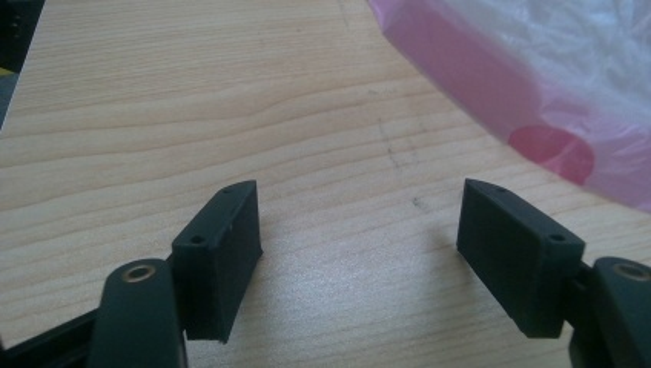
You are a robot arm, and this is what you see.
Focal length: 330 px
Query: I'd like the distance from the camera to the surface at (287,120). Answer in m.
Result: 0.137
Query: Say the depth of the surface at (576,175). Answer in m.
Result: 0.129
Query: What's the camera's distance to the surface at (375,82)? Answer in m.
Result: 0.148
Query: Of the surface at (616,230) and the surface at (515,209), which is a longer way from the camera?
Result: surface at (616,230)
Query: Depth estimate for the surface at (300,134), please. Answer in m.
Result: 0.134
